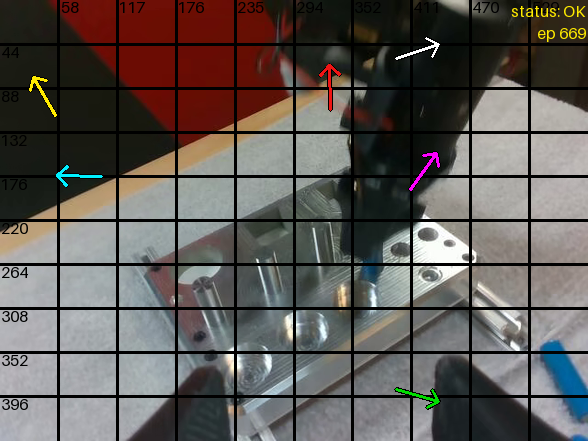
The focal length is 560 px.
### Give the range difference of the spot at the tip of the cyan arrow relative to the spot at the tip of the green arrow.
88.1 cm

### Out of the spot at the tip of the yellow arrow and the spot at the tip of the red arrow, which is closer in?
the spot at the tip of the red arrow

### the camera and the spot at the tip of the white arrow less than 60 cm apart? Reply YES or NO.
YES

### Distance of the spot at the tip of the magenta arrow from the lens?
30.2 cm

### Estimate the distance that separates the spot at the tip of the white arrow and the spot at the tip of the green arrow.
19.7 cm

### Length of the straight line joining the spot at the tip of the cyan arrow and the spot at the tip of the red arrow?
82.5 cm

